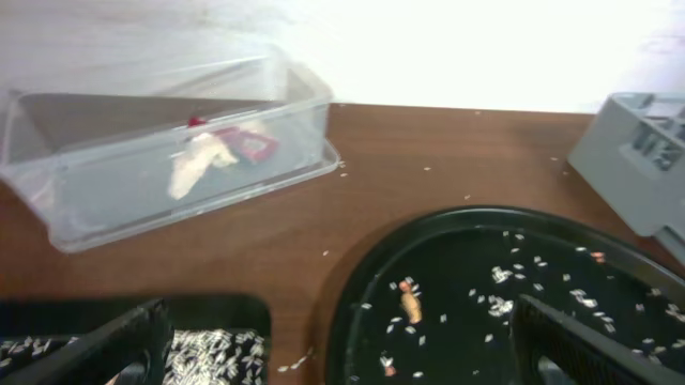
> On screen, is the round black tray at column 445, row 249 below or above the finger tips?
The round black tray at column 445, row 249 appears above the finger tips in the camera image.
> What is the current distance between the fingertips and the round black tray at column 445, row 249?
Estimated at 285 mm.
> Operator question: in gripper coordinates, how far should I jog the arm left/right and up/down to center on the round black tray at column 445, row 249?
Move the gripper 106 mm to the right and 138 mm down.
